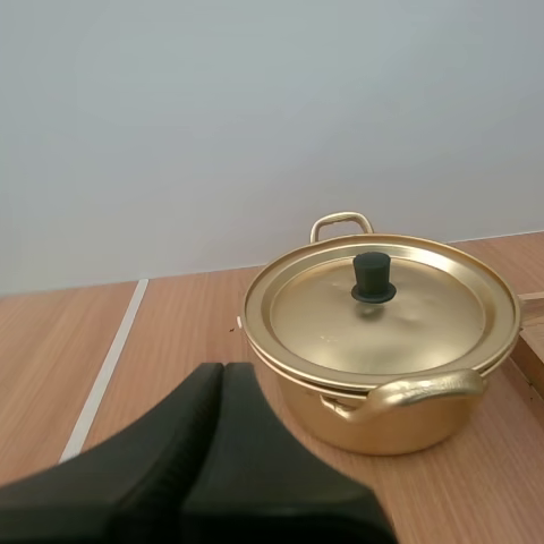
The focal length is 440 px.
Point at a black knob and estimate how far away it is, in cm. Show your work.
Pixel: (372, 274)
Edge pixels: (374, 252), (374, 303)
Apparent span = 303 - 252 = 51 px
True span ~ 3.2 cm
Depth = focal length * true span / apparent span = 440 * 3.2 / 51 = 27.6 cm
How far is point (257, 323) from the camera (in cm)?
27.5
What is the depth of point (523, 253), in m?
0.457
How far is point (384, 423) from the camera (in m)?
0.233
